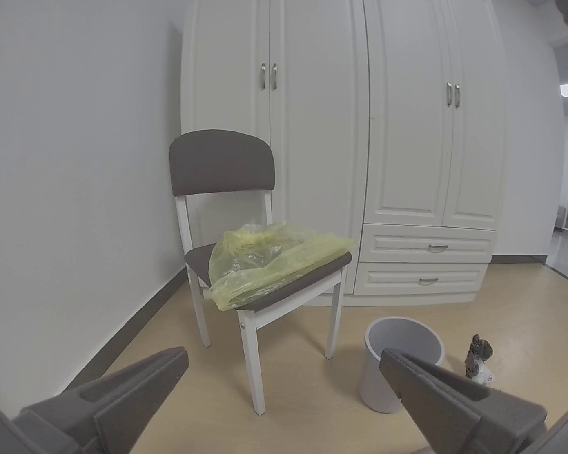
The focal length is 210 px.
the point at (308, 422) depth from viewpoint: 45.8 centimetres
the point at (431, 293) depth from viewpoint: 95.4 centimetres
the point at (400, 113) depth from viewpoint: 75.4 centimetres
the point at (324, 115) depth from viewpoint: 79.0 centimetres
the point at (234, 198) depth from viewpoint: 91.2 centimetres
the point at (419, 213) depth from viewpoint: 85.6 centimetres
